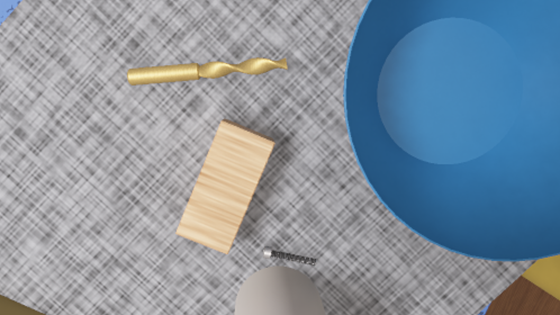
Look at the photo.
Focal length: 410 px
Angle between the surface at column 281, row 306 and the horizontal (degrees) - 90°
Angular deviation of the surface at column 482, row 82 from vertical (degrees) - 90°
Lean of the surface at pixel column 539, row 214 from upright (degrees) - 25°
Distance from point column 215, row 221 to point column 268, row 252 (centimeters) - 5.7 centimetres
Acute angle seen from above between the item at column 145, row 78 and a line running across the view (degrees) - 4°
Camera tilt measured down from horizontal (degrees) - 81°
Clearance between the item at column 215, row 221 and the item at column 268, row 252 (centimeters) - 2.7 centimetres
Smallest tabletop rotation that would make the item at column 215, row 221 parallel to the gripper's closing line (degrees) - 69°
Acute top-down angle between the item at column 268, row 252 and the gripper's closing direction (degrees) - 11°
